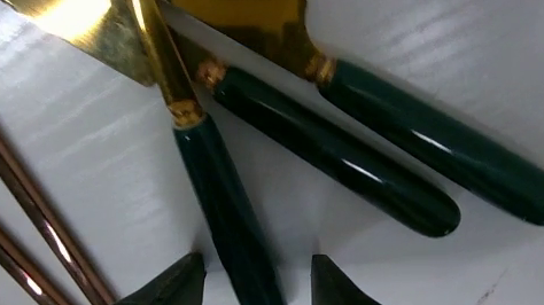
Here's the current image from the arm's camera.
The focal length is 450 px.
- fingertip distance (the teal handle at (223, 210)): 3 centimeters
